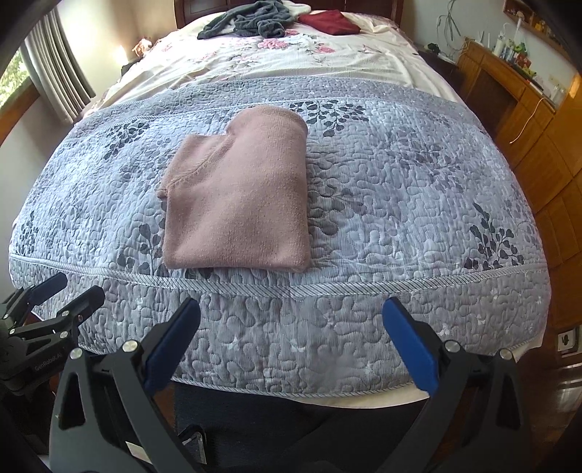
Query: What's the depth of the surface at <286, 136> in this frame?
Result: 0.308 m
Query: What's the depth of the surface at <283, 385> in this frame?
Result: 0.258 m
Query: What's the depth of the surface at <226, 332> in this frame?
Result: 0.276 m
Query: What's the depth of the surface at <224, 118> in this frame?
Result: 0.510 m
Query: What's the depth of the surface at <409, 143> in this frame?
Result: 0.406 m
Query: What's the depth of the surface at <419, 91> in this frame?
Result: 0.543 m
